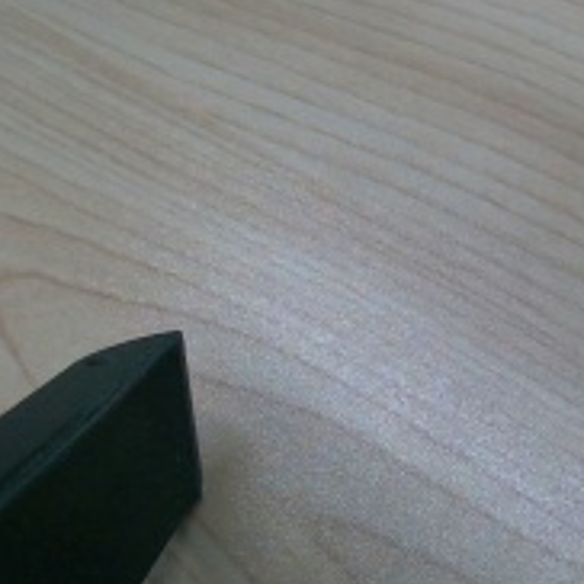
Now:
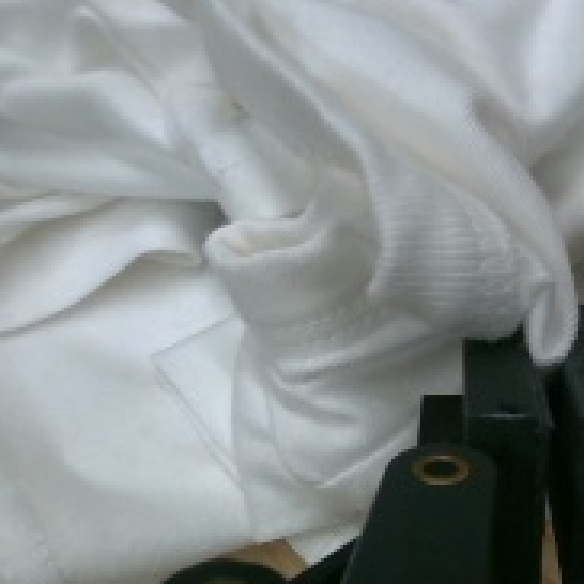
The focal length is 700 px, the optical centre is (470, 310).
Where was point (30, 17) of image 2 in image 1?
out of view
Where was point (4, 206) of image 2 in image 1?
out of view
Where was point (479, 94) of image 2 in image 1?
out of view
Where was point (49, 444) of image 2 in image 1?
out of view
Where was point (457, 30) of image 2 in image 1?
out of view
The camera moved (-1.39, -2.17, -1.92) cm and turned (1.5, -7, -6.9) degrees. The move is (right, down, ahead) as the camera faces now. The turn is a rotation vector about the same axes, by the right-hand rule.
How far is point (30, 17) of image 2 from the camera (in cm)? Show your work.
Same point in image 1: out of view, so can't triangulate
Estimated depth: about 11.5 cm
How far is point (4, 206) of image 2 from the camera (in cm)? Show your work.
Same point in image 1: out of view, so can't triangulate
Estimated depth: about 13.2 cm
